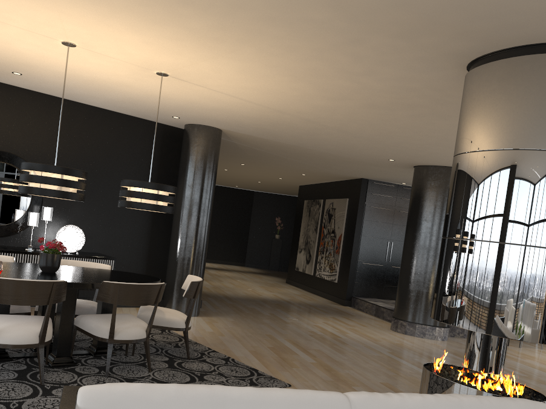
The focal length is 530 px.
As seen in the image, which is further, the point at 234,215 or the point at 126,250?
the point at 234,215

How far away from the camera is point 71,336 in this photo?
4429 mm

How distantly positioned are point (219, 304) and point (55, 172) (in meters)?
5.19

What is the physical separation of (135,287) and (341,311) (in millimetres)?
6645

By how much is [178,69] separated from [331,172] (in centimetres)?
646

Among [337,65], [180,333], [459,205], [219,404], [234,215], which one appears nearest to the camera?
[219,404]

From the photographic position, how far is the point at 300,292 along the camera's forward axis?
1288 centimetres

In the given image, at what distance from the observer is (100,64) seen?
17.1 ft

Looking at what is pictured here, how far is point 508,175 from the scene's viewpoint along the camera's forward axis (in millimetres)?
3443

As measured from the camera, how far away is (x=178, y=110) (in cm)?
688

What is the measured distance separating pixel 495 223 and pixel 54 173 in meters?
3.35

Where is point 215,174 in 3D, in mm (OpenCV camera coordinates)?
(-834, -433, 7796)

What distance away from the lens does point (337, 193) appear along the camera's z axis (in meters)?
12.5

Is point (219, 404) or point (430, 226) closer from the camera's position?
point (219, 404)

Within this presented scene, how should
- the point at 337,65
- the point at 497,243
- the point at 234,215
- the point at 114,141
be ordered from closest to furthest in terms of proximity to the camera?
the point at 497,243
the point at 337,65
the point at 114,141
the point at 234,215

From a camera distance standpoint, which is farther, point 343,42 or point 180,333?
point 180,333

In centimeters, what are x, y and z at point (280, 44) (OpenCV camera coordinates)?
(6, -117, 404)

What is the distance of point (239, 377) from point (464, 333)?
5.57 m

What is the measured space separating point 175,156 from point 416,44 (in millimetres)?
5013

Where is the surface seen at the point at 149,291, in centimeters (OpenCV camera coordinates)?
(-104, 73, 441)

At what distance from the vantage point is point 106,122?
24.2 feet

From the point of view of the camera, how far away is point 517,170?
3414mm

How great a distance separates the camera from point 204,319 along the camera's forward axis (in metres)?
7.51
